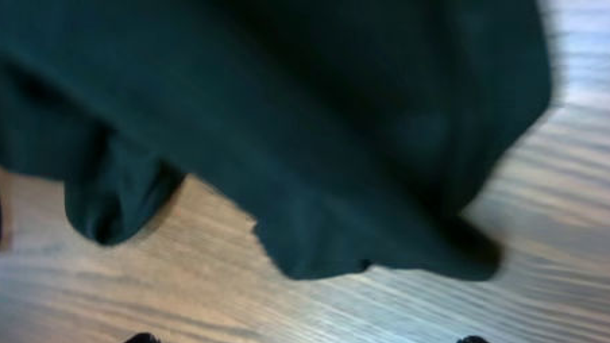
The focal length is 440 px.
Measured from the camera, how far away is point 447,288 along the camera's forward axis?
8.24 inches

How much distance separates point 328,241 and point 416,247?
0.143 ft

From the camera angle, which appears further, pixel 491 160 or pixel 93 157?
pixel 93 157

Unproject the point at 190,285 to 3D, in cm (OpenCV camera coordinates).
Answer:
(-7.4, 7.4, 28.0)

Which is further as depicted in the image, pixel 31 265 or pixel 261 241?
pixel 31 265

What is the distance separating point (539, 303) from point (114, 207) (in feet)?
0.844

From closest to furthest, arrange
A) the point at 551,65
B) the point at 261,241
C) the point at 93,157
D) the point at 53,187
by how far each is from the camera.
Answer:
the point at 551,65
the point at 261,241
the point at 93,157
the point at 53,187

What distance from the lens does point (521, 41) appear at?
0.610 ft

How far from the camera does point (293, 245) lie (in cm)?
22.4

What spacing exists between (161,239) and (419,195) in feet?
0.570

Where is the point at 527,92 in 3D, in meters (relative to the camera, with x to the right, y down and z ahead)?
(0.094, -0.033, 0.185)

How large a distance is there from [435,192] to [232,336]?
15.6 cm

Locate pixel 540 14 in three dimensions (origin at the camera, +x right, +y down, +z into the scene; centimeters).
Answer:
(9.8, -6.5, 18.4)

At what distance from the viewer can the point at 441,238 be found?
194 mm

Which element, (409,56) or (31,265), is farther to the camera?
(31,265)

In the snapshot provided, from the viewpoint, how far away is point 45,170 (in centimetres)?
29.3

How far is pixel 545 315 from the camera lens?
19.1 centimetres

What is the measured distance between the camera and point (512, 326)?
0.198 meters

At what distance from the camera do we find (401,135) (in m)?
0.204

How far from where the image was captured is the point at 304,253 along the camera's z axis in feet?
0.740

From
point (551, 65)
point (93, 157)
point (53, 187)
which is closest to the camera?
point (551, 65)

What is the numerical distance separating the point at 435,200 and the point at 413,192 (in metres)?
0.011

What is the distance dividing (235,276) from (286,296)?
0.118ft
